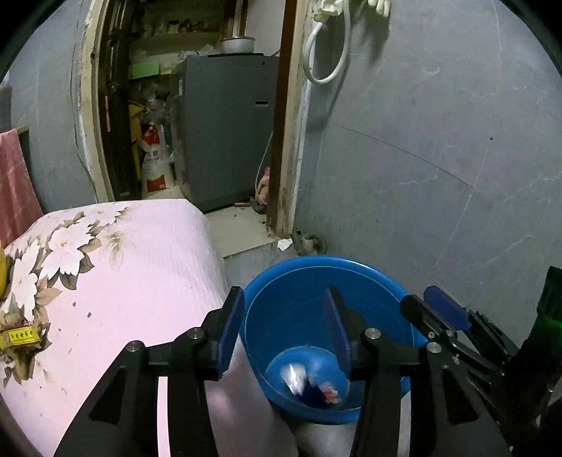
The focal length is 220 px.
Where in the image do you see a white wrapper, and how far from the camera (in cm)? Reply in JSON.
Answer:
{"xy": [293, 378], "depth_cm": 40.2}

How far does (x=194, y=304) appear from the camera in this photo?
16.2 centimetres

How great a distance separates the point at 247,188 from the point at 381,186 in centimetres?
78.5

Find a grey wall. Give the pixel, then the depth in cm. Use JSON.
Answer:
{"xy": [439, 158], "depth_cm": 42.5}

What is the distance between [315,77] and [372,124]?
10.70 inches

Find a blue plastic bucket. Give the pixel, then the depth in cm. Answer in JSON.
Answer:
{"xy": [281, 281], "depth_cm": 33.8}

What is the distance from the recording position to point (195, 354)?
0.218ft

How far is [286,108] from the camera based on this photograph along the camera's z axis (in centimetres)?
70.3

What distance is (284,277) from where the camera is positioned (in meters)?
0.34

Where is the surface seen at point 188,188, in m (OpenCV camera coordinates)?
(-0.509, -0.260, 1.076)

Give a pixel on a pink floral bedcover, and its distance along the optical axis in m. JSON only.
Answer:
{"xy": [116, 281], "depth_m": 0.158}

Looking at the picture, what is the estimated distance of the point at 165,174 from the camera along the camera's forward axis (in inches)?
52.55

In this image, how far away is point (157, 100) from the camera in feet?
3.46

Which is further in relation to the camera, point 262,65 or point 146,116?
point 146,116

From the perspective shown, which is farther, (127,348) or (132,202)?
(132,202)

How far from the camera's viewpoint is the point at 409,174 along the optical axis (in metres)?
0.53

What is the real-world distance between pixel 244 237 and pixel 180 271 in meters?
0.86

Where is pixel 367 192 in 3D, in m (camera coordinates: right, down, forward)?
(0.291, -0.151, 0.685)

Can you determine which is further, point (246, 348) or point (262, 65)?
point (262, 65)

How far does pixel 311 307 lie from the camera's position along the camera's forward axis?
40.6 cm

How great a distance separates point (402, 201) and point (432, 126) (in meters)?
0.25

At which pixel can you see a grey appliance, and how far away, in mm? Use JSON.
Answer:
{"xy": [225, 134], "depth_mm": 941}
